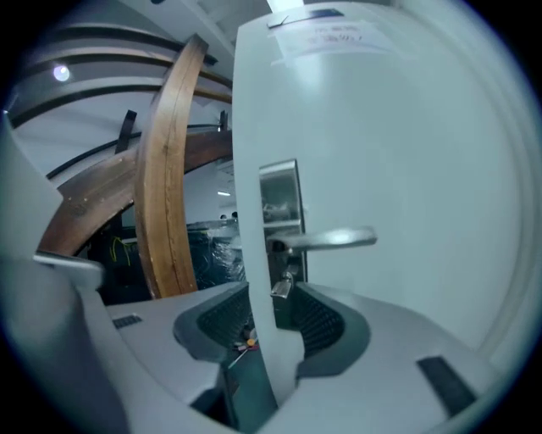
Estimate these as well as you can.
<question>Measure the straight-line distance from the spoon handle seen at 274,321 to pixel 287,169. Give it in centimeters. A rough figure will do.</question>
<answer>no spoon handle visible</answer>
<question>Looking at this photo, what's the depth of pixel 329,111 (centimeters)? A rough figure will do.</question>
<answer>17 centimeters</answer>
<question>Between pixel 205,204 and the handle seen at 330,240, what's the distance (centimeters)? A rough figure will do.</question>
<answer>269 centimeters</answer>
